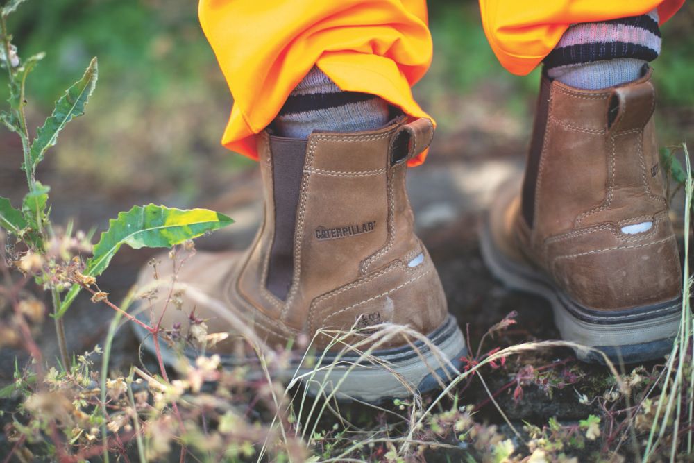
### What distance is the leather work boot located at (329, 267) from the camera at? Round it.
about 0.66 meters

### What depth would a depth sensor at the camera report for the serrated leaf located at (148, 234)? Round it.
about 0.63 meters

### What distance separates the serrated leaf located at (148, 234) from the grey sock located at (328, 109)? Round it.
about 0.16 meters

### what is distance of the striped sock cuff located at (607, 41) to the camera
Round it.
about 0.62 meters

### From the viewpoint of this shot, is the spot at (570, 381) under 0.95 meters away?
yes

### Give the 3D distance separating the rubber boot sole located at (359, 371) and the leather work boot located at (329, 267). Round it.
about 0.08 meters

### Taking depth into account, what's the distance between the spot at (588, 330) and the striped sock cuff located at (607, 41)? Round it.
about 0.22 meters

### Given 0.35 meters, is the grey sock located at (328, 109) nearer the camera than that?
no

